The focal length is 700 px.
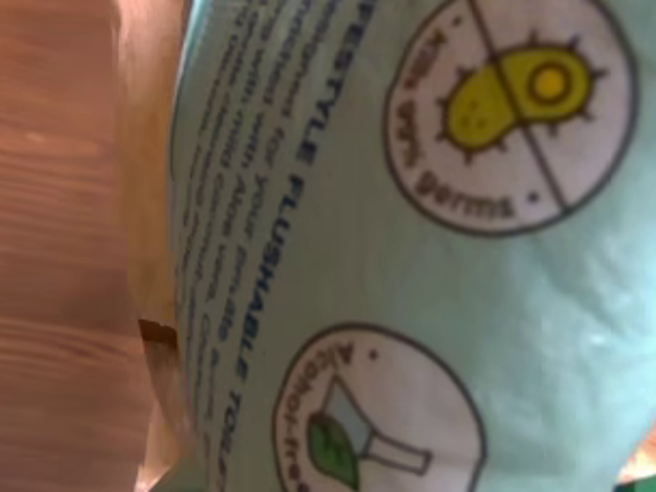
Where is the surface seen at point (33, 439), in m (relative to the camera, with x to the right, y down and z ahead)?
(-0.183, 0.120, 0.440)

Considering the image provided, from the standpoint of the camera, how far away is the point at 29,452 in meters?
0.438

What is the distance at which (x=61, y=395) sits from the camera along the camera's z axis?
1.462ft

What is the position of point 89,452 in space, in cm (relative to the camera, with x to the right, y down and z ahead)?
(-15.0, 12.9, 44.5)

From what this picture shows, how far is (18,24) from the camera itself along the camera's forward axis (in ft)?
1.529

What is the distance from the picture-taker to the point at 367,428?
6.4cm

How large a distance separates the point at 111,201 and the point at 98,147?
0.038 m

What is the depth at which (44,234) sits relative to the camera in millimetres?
454

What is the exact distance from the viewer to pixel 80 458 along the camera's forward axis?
1.457ft

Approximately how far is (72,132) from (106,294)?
0.110 m

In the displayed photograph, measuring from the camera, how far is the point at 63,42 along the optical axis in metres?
0.471

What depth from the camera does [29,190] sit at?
45.6cm

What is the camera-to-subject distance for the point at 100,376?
45.2 centimetres

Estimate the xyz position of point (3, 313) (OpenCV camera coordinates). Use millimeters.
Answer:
(-204, 43, 444)
